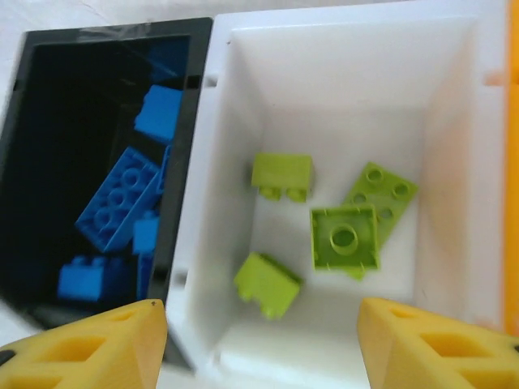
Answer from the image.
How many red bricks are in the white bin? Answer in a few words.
None, its bricks are green.
What is the Euclidean distance from the gripper fingertips to the white bin at column 242, row 80? No need to be exact.
about 5 inches
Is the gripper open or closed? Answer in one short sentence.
The gripper is open.
Whether the black bin at column 186, row 162 is to the gripper's right. Answer yes or no.
no
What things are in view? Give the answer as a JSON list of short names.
["black bin", "white bin", "blue bricks", "green bricks", "yellow gripper fingers", "orange edge"]
how much to move the arm left or right and up or down so it lines up with the spot at column 512, row 162
No need to be exact.
right: 3 inches; up: 1 inch
